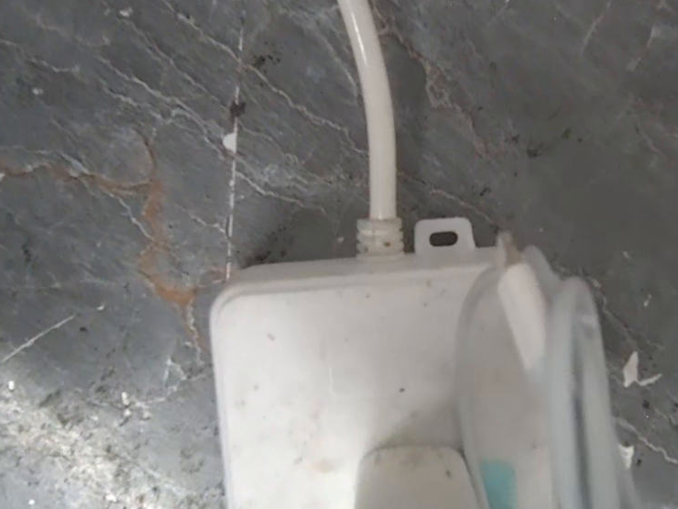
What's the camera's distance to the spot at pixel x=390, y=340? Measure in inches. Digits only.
5.6
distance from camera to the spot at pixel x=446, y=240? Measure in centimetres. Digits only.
16.3
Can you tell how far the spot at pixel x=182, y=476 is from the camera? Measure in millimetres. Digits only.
172
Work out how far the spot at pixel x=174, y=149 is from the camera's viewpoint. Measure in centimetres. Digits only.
16.1
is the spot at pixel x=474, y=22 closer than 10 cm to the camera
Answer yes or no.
no
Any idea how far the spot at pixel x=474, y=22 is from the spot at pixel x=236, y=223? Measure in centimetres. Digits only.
7.8
